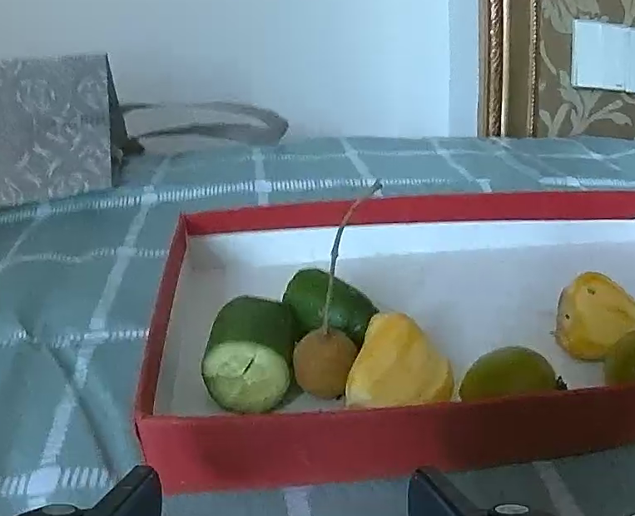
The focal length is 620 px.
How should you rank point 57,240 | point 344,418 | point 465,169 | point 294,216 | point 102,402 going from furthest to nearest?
point 465,169 → point 57,240 → point 294,216 → point 102,402 → point 344,418

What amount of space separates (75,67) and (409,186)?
288 mm

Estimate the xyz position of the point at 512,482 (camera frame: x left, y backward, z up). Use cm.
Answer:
(-6.8, -19.7, -7.6)

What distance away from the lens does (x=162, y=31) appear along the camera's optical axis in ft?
2.455

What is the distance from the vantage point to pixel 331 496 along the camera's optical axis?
19.5 centimetres

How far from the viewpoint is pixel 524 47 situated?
28.40 inches

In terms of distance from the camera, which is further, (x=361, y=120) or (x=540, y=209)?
(x=361, y=120)

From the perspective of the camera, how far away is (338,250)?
0.363 meters

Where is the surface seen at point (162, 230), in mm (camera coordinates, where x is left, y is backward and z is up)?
(107, -425, 20)

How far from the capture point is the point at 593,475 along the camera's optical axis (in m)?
0.197

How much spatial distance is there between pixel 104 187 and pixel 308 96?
1.294ft

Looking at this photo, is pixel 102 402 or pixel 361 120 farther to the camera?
pixel 361 120

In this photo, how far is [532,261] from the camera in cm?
35.6

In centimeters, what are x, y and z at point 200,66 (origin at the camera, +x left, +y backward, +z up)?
(14.7, -77.3, 25.0)

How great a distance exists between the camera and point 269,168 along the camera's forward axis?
55.7 centimetres

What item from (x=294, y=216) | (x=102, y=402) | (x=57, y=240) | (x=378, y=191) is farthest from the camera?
(x=378, y=191)

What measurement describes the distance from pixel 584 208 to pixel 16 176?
431 millimetres

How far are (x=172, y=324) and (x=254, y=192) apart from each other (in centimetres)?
22.8

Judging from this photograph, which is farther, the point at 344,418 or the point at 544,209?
the point at 544,209

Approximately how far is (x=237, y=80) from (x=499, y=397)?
677 millimetres

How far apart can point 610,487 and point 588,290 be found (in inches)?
4.05

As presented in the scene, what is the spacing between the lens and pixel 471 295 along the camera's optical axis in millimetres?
320

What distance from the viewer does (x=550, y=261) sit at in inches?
13.98
